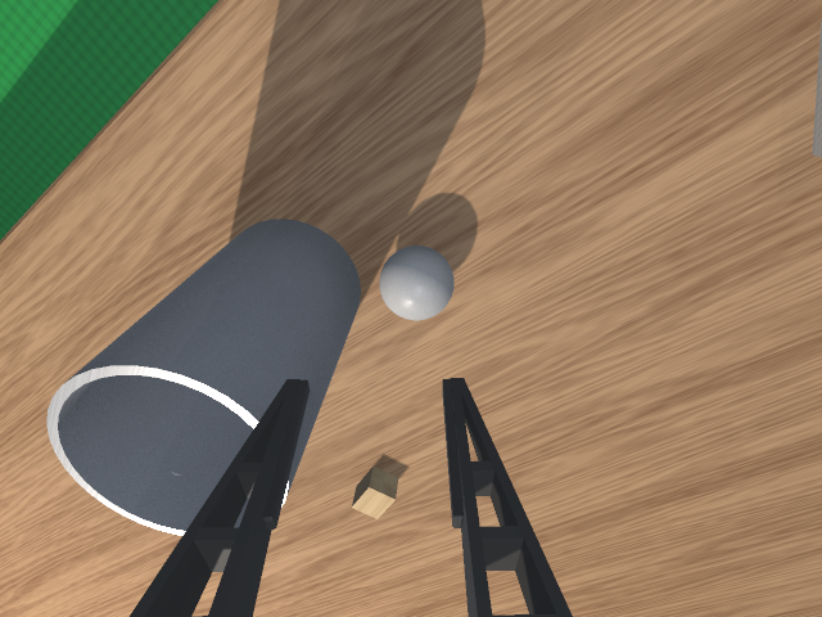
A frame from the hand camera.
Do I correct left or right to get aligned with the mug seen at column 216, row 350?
Left.
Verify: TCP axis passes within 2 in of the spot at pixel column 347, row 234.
Yes.
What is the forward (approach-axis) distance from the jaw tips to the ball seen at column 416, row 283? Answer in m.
0.072 m.
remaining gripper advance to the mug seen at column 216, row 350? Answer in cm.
1.1 cm.
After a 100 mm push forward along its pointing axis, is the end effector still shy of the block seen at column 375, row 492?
No.
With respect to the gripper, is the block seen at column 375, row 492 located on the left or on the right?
Left.
